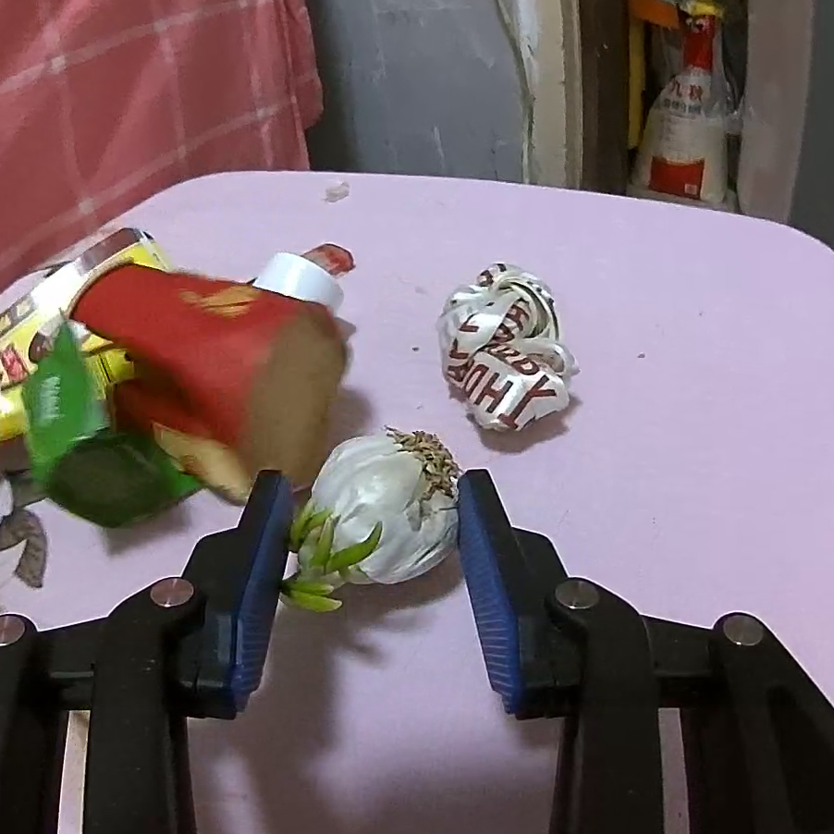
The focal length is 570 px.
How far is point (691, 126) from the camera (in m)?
1.15
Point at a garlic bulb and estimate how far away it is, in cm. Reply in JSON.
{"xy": [378, 521], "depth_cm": 10.6}
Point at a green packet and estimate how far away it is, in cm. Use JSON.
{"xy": [105, 474], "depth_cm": 13.1}
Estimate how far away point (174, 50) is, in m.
0.38
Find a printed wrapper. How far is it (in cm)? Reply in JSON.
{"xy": [507, 358], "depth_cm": 15.6}
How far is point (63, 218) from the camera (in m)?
0.34
